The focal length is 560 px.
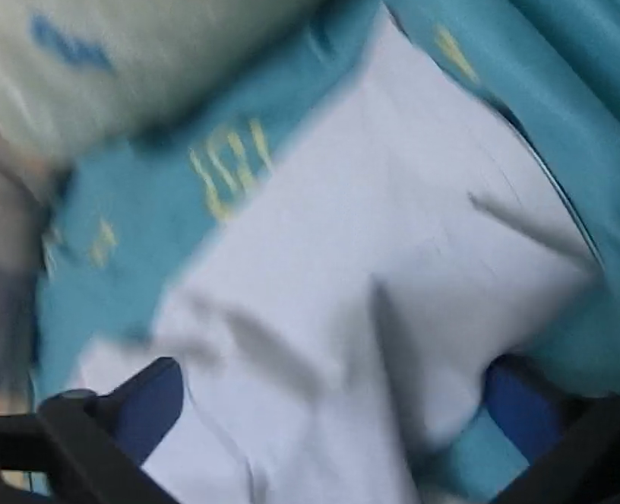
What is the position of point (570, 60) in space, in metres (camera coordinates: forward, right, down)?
(0.138, 0.072, -0.053)

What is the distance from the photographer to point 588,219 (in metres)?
0.12

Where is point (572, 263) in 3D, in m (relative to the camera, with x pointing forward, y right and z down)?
(0.126, 0.063, 0.003)

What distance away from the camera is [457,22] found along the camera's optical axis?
14.9 cm

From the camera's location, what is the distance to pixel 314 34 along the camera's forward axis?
0.26 meters

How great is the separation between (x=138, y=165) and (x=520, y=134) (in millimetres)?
338

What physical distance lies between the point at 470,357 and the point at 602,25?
97 millimetres

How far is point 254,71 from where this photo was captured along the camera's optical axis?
309 mm

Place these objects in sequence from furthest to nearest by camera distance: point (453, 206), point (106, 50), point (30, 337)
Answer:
point (30, 337) → point (106, 50) → point (453, 206)

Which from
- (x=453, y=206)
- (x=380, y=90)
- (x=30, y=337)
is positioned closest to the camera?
(x=453, y=206)

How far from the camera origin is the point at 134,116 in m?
0.33

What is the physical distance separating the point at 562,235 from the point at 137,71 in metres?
0.23

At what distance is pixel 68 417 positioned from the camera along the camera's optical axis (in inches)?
3.23

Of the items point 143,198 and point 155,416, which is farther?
point 143,198

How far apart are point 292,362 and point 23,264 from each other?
55.4cm

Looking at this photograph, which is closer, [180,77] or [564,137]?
[564,137]

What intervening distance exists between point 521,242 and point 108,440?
104 mm

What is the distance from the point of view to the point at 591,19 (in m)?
0.13

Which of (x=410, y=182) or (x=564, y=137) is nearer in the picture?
(x=564, y=137)

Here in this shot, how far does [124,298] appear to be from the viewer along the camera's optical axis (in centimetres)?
38.8

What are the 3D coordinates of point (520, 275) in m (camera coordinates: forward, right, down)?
(0.128, 0.050, 0.006)

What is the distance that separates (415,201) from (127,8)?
0.16 m

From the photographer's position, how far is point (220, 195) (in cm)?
29.2
